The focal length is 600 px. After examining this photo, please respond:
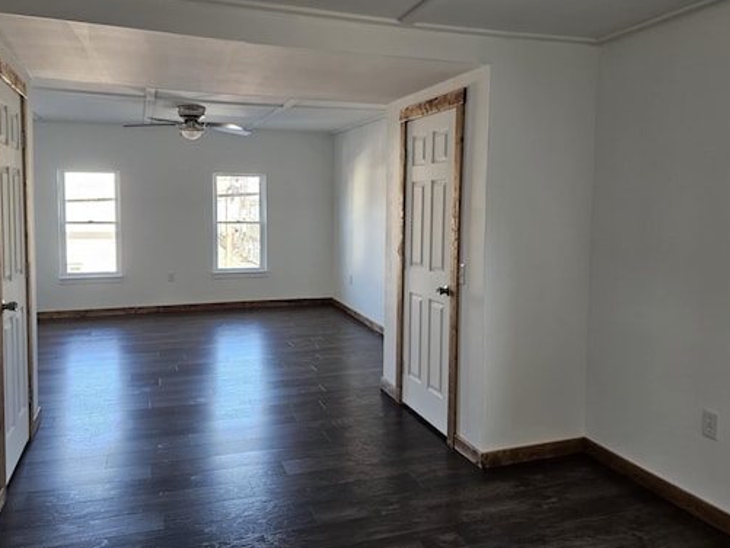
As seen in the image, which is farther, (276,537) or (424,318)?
(424,318)

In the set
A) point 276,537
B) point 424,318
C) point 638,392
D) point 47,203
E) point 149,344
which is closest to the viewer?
point 276,537

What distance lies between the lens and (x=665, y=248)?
9.84ft

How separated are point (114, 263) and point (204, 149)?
186 cm

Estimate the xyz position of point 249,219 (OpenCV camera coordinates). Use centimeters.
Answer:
(-158, -76, 831)

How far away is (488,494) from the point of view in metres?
3.12

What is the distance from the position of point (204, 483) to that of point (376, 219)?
13.8ft

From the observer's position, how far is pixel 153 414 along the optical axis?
4.21 metres

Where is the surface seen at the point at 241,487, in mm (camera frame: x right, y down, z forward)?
(-634, 1091, 3173)

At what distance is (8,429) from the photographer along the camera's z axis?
10.4ft

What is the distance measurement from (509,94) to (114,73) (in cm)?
228

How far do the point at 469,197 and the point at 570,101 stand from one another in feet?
2.58

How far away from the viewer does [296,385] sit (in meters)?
4.87

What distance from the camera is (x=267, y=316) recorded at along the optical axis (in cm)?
774

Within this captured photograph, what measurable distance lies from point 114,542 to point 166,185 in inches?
230

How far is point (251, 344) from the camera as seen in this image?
6.24 m

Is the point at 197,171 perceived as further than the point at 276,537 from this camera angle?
Yes

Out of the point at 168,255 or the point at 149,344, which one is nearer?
the point at 149,344

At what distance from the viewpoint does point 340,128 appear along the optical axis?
25.1ft

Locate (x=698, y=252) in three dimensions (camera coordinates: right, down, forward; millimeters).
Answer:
(1574, -101, 2818)

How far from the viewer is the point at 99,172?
7593 millimetres

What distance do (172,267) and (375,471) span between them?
17.8 feet

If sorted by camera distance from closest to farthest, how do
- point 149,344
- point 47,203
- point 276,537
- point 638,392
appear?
point 276,537
point 638,392
point 149,344
point 47,203
